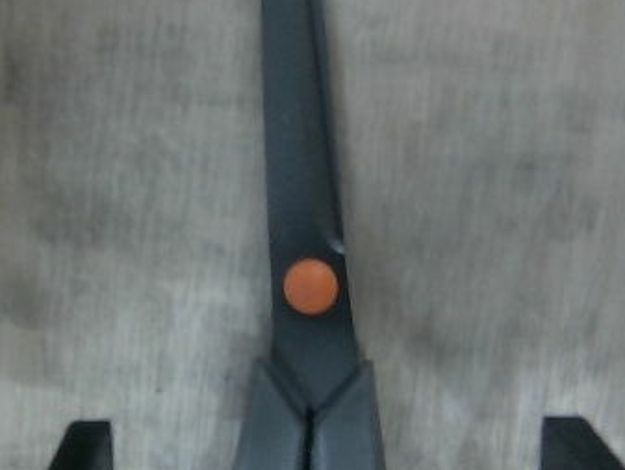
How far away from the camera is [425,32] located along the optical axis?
6.01 inches

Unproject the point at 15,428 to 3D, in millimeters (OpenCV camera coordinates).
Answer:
(-57, 37, 163)

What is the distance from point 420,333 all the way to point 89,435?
6.5 centimetres

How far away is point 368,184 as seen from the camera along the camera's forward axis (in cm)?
15.7

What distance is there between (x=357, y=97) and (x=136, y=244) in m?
0.049

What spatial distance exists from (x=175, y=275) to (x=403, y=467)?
57 mm

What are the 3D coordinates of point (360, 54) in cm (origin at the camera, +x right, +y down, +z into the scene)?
(0.9, -3.2, 15.3)

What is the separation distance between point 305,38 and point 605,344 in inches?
3.14

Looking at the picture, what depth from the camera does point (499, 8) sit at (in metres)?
0.153

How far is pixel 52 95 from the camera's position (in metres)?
0.153

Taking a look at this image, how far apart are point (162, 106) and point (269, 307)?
0.042 m

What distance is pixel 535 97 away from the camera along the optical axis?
156 millimetres

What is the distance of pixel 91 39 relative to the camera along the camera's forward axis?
0.496 feet

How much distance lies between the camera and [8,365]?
161mm

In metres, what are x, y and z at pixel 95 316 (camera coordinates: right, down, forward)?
(-0.041, 0.015, 0.160)

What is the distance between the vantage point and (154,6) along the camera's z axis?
0.151 meters

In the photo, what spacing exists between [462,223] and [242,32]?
0.174ft

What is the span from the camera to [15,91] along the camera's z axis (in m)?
0.152
